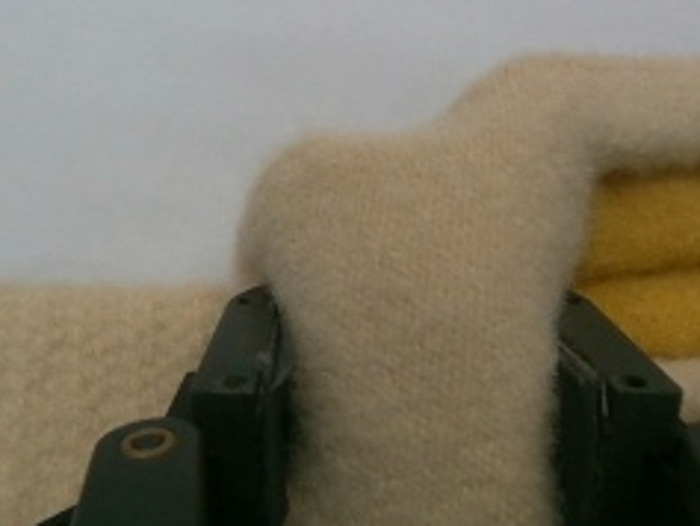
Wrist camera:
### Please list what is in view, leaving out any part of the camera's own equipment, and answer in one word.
Fabric

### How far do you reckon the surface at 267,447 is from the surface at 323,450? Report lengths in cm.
1.2

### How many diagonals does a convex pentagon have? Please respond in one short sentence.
A convex pentagon has five diagonals.

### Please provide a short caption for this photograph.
Black gripper around soft beige fabric

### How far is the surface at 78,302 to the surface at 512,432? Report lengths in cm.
7.1

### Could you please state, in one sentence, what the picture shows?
Two black gripper jaws are positioned on either side of a fuzzy beige fabric item, with mustard-yellow fabric to the right and a pale background behind.

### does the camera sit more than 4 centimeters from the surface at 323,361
yes

